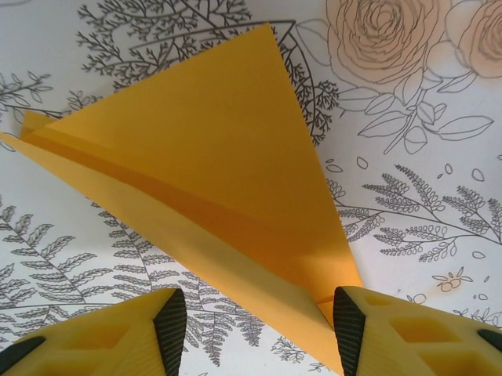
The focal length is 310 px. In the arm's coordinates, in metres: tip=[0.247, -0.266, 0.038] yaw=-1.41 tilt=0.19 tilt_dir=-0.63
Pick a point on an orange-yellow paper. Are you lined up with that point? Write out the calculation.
Orange-yellow paper: at (201, 146)
Going straight down, the gripper lands at: (251, 262)
Gap right in the image ≈ -0.015 m
Gap up in the image ≈ 0.044 m
Image right, in the arm's axes = (cos(yaw), sin(yaw)) = (cos(-1.41), sin(-1.41)) = (0.160, -0.987)
Image up, in the arm's axes = (-sin(yaw), cos(yaw)) = (0.987, 0.160)
Move = gap right × image right + gap up × image up = -0.015 × (0.160, -0.987) + 0.044 × (0.987, 0.160) = (0.041, 0.022) m
Target = tip + move = (0.247, -0.266) + (0.041, 0.022) = (0.288, -0.244) m
Distance to move = √(0.041² + 0.022²) = 0.047 m
Lined up (within 0.02 m)? 0.047 ≥ 0.02, so no
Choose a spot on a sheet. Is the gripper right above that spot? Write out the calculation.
Sheet: at (398, 93)
Going straight down, the gripper lands at: (251, 262)
Gap right in the image ≈ 0.051 m
Gap up in the image ≈ 0.060 m
Image right, in the arm's axes = (cos(yaw), sin(yaw)) = (cos(-1.41), sin(-1.41)) = (0.160, -0.987)
Image up, in the arm's axes = (-sin(yaw), cos(yaw)) = (0.987, 0.160)
Move = gap right × image right + gap up × image up = 0.051 × (0.160, -0.987) + 0.060 × (0.987, 0.160) = (0.067, -0.041) m
Target = tip + move = (0.247, -0.266) + (0.067, -0.041) = (0.314, -0.307) m
Distance to move = √(0.067² + (-0.041)²) = 0.079 m
Lined up (within 0.02 m)? 0.079 ≥ 0.02, so no
